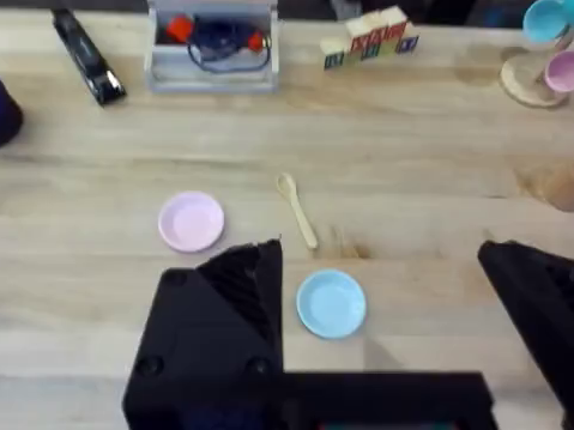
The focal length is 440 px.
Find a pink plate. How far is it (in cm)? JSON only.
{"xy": [192, 216], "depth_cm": 54.4}
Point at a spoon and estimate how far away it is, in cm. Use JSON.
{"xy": [284, 180], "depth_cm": 57.6}
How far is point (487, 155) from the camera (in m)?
0.607
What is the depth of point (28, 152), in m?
0.578
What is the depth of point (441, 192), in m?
0.579
